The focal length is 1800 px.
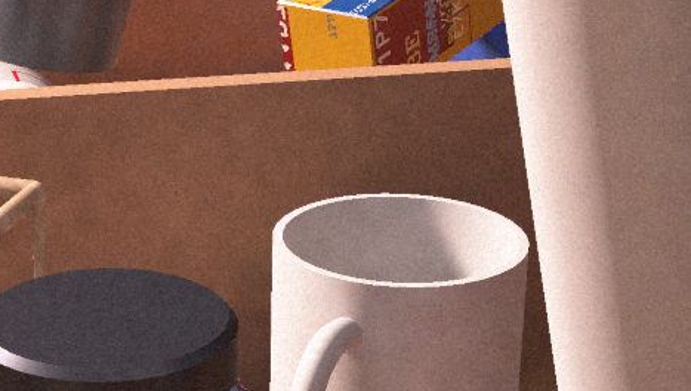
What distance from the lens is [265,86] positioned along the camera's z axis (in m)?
0.612

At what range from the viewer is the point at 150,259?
0.621 meters

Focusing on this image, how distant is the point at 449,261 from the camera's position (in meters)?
0.605

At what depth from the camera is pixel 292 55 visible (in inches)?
28.79

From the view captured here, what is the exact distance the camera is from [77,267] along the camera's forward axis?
614 mm

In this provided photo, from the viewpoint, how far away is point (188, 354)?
1.188 feet
